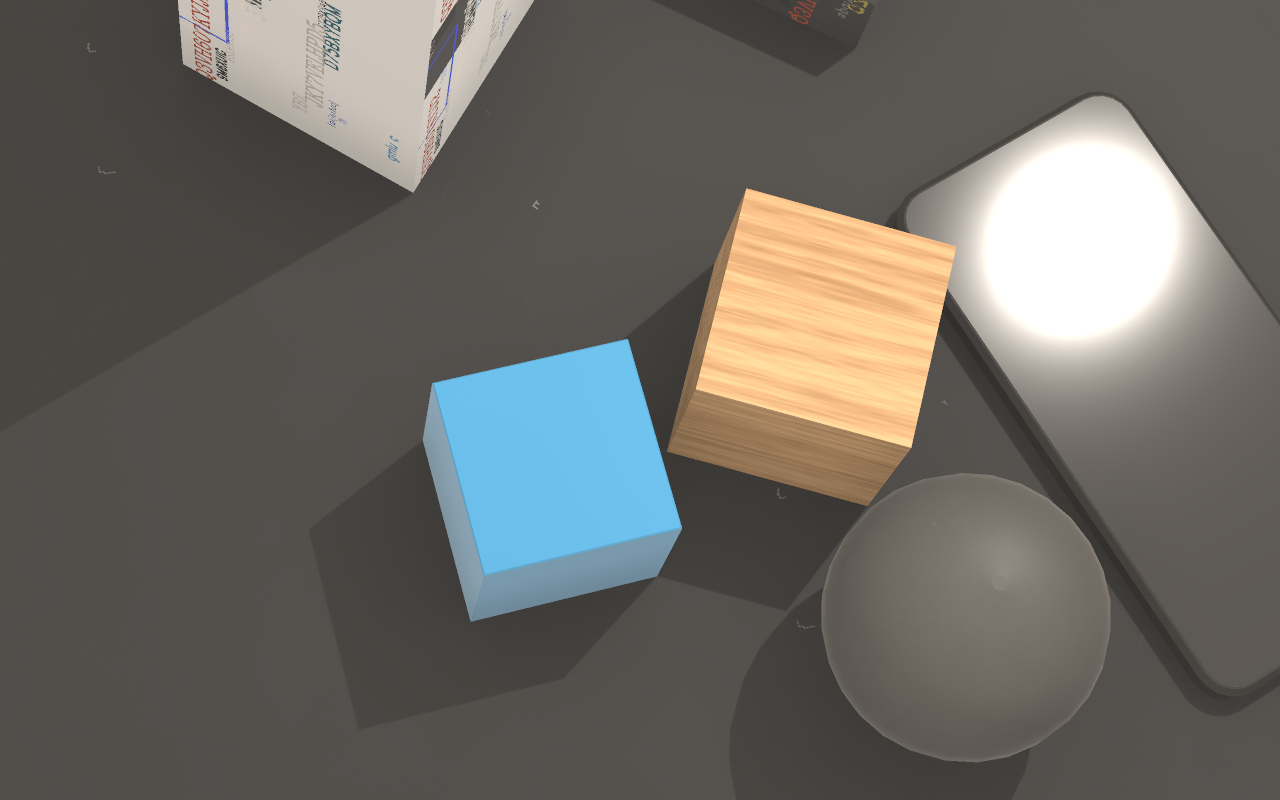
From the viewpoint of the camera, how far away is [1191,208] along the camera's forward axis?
0.72 meters

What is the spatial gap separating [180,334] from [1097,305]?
228 mm

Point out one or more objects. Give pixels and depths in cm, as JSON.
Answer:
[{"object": "ball", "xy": [966, 617], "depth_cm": 62.5}]

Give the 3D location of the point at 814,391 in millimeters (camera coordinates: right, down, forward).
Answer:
(40, -2, 651)

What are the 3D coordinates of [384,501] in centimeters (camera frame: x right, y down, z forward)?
(-6.2, 2.4, 68.4)

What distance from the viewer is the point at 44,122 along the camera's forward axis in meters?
0.70

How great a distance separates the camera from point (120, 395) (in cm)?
68.4

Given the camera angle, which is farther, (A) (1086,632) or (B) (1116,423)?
(B) (1116,423)

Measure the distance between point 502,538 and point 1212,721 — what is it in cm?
18.6

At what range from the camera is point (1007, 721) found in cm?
63.3

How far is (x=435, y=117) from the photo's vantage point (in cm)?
67.9

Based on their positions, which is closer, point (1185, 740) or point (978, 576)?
point (978, 576)

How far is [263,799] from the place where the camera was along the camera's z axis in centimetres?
66.0

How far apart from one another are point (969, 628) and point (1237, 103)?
194mm

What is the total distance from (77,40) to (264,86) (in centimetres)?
5.2

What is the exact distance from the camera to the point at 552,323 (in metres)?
0.70

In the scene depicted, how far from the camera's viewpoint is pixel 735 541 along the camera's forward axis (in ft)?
2.27

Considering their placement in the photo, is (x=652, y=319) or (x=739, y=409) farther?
(x=652, y=319)
